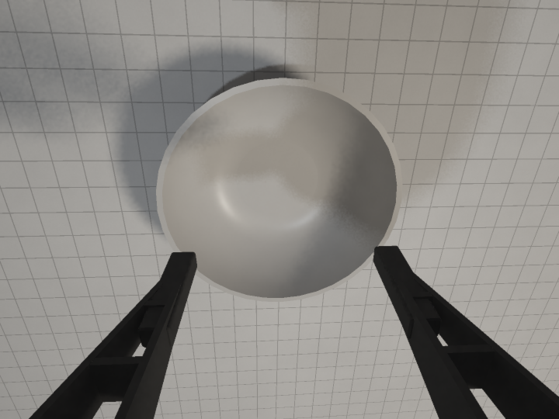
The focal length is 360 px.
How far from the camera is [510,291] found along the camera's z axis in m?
0.282

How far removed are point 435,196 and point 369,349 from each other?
143 millimetres

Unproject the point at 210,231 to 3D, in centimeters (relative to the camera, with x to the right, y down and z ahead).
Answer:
(-4.2, 1.4, 21.8)

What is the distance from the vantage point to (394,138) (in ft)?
0.716

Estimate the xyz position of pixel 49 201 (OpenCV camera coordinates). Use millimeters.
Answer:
(-142, -5, 220)

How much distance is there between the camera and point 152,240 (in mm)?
238

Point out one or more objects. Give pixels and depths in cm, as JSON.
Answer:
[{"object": "bowl", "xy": [279, 189], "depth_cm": 22.4}]

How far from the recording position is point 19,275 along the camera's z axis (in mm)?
242

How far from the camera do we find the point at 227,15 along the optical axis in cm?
18.2

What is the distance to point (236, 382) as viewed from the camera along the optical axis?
30.6cm

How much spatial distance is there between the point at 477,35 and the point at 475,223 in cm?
12.2

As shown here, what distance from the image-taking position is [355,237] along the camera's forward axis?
0.219 meters

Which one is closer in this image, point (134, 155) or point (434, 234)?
point (134, 155)

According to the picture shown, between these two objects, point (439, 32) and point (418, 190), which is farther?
point (418, 190)

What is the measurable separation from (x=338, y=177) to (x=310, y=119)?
4.2cm

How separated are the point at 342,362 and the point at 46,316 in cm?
23.3

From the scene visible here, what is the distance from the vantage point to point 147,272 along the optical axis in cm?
24.9
